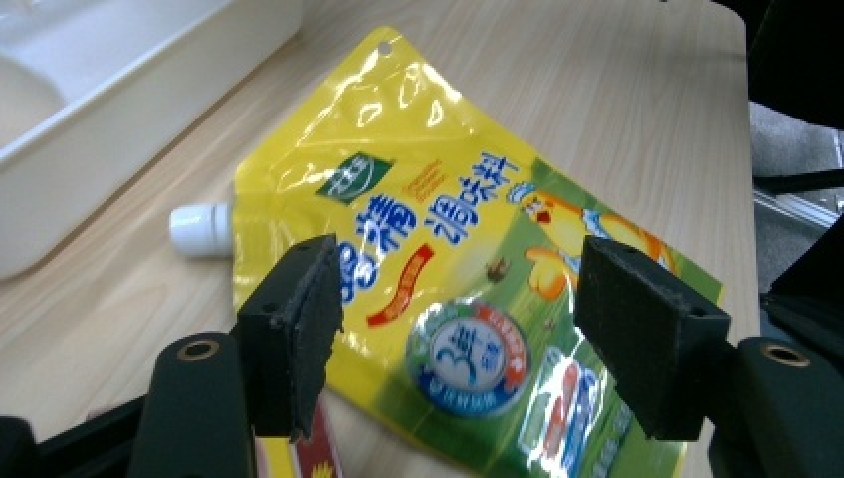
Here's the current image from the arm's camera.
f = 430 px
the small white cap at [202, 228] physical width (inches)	0.8
